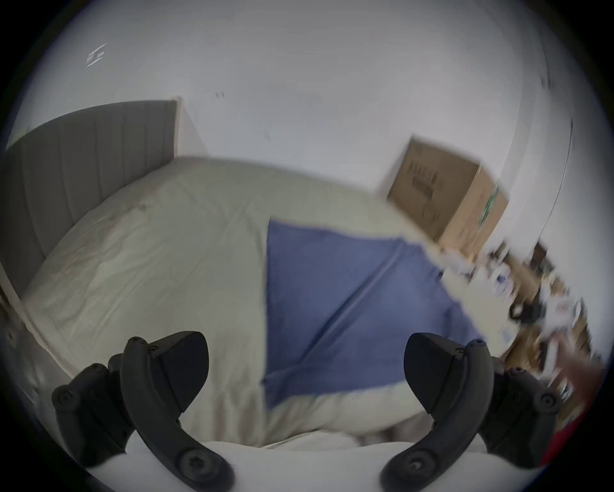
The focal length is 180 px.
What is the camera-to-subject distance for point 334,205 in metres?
0.770

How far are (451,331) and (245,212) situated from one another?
0.693 m

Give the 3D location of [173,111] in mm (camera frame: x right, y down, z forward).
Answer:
(-753, -756, 640)

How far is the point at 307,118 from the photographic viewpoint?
0.891m

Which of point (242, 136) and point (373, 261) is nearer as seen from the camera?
point (373, 261)

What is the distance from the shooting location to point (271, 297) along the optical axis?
0.327 m

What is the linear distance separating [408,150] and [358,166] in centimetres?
40.4

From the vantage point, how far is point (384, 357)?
0.278m

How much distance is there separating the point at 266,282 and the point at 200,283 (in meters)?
0.129

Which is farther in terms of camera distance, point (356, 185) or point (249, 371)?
point (356, 185)

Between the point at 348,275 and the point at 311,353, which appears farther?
the point at 348,275

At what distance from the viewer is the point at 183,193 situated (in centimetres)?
53.2

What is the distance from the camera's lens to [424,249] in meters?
0.711

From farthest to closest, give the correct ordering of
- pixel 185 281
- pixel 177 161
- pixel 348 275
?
pixel 177 161, pixel 348 275, pixel 185 281

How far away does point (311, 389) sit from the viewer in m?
0.214

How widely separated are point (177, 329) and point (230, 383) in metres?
0.118

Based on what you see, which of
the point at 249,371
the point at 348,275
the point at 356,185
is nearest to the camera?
the point at 249,371

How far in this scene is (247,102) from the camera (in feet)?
2.557

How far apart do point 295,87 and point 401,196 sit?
961 millimetres

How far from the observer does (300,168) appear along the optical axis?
1086 mm

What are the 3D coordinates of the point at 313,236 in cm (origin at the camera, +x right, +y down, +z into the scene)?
(1.7, -3.1, 52.7)

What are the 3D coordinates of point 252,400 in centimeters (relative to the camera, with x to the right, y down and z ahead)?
(-7.4, 20.7, 18.0)

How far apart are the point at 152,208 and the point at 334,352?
62.0 cm
